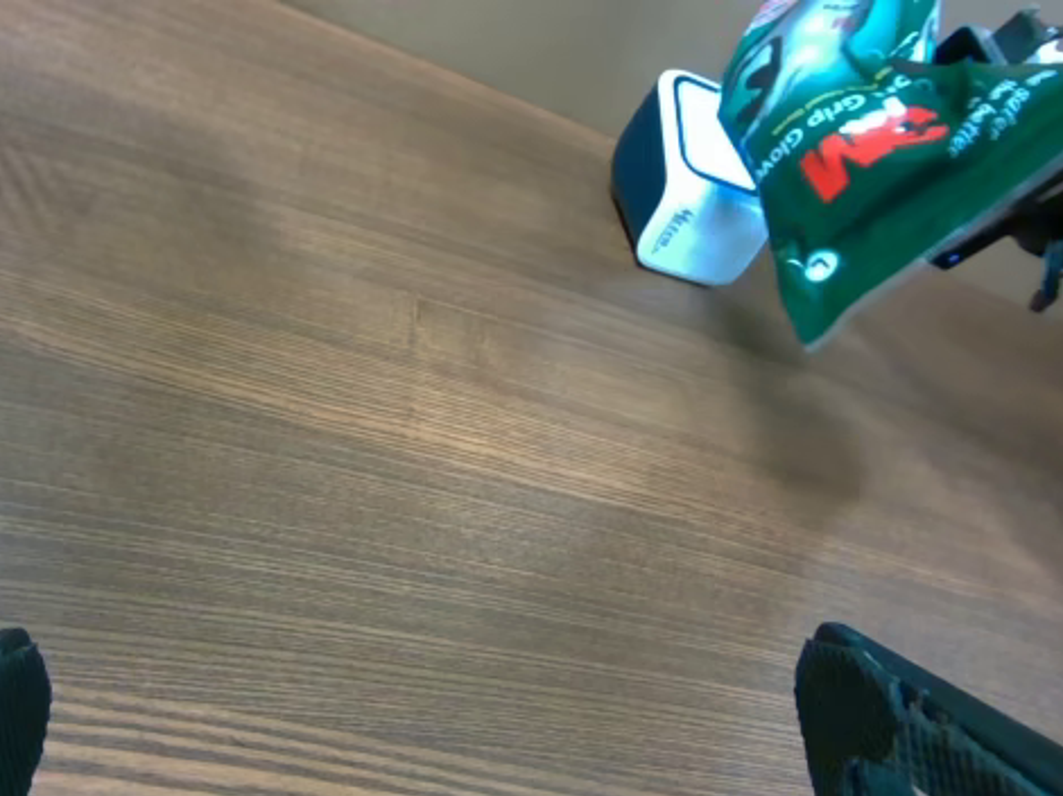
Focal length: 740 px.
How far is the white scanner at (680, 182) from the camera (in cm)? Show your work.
True size: about 13.5 cm
Edges: (649, 96), (716, 283)
Size in pixels = sqrt((716 - 649)^2 + (283 - 96)^2) = 199 px
Distance from the camera = focal length * true size / size in pixels = 740 * 13.5 / 199 = 50.2 cm
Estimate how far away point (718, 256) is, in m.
0.49
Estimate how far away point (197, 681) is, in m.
0.23
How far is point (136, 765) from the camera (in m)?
0.21
